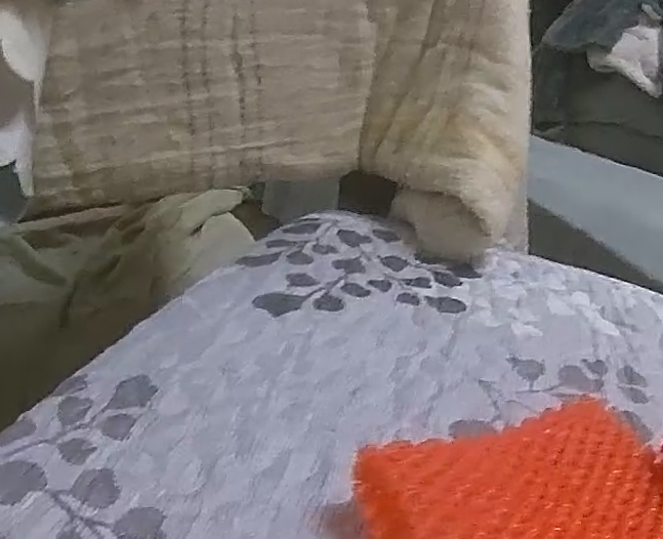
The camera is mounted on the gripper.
The 3D distance between point (537, 111) and point (83, 220) comes to 50.7 inches.
Along the camera's viewing axis, point (508, 398) is 11.3 inches out.
The distance from the camera to point (345, 49) comes out to 17.8 inches.
Of point (425, 149) and point (537, 111), the more distant from the viewpoint is point (537, 111).
